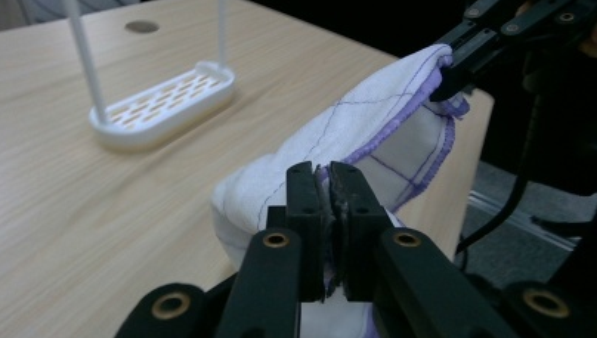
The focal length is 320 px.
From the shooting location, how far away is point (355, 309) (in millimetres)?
117

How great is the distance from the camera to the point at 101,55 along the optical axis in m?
0.410

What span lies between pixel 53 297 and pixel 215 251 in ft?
0.331

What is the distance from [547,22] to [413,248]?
0.167m

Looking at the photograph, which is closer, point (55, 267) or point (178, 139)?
point (55, 267)

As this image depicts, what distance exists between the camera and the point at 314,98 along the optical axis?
1.373 feet

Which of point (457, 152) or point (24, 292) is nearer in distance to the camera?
point (24, 292)

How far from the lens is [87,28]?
0.456 m

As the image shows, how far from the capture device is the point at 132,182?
0.273 m

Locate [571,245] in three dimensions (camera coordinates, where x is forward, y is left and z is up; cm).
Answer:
(118.3, -100.4, -28.3)

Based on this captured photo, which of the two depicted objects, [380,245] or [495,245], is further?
[495,245]

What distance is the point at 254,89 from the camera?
0.411 meters

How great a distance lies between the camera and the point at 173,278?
0.219 metres

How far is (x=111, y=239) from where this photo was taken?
0.232 metres

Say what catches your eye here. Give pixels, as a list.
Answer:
- white cloth [367,127]

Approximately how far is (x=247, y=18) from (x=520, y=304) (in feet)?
2.061

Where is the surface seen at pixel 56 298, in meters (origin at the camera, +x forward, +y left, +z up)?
(0.197, 0.150, -0.081)

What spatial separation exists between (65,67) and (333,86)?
0.336 metres
